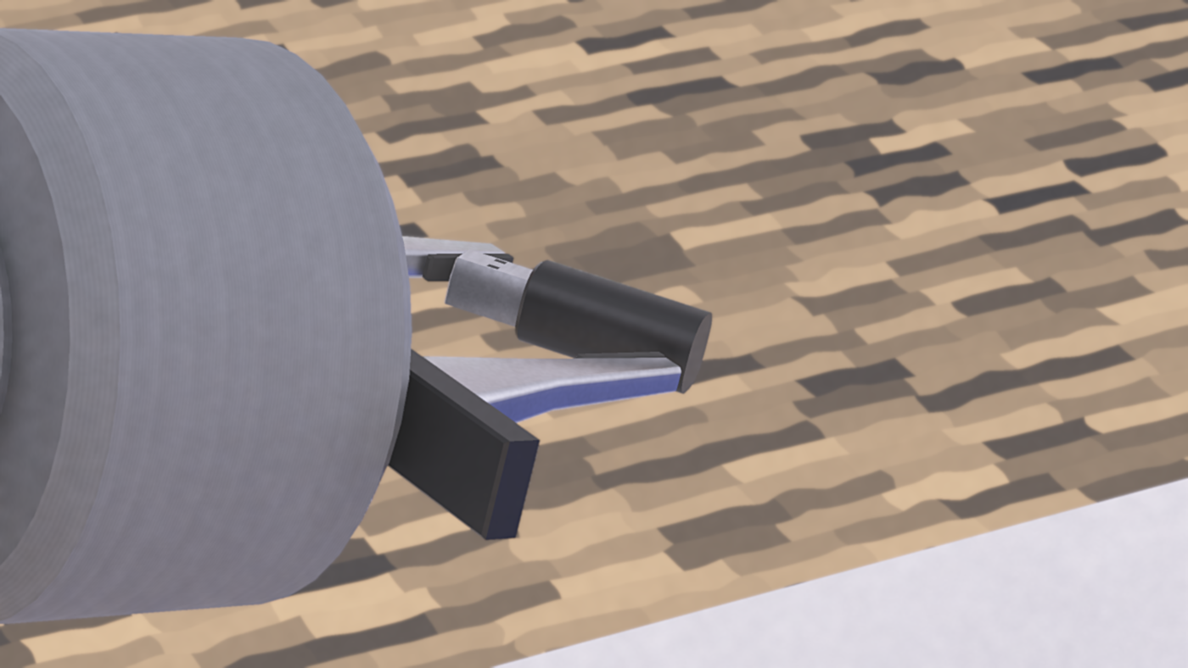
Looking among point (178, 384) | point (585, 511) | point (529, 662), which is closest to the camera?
point (178, 384)

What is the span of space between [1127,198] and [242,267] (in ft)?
8.334

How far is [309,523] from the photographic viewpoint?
1.597 feet

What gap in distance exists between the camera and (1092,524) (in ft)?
3.246

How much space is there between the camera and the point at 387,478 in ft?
8.499

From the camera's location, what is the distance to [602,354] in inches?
20.96

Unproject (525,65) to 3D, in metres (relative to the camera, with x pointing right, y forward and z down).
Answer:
(-0.059, 3.154, -0.231)

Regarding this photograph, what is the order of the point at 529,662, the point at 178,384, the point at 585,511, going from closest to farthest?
1. the point at 178,384
2. the point at 529,662
3. the point at 585,511

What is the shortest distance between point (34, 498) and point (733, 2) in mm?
2829

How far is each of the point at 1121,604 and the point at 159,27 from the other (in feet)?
7.664

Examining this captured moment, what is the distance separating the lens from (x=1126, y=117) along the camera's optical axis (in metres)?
3.085

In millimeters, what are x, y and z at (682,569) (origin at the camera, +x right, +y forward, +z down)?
(60, 2498, 160)

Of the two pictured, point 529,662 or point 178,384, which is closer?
point 178,384

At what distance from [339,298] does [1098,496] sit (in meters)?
2.144

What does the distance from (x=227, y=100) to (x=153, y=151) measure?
0.018 metres

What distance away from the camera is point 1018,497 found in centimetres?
258.0

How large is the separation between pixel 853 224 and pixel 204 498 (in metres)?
2.463

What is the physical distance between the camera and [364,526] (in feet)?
8.325

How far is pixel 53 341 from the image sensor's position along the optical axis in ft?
1.509

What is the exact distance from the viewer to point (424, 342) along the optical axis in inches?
108.39

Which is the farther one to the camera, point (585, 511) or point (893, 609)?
point (585, 511)

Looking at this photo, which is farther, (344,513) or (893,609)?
(893,609)

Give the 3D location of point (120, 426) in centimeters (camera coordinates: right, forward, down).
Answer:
(-5.9, 45.9, 1.2)
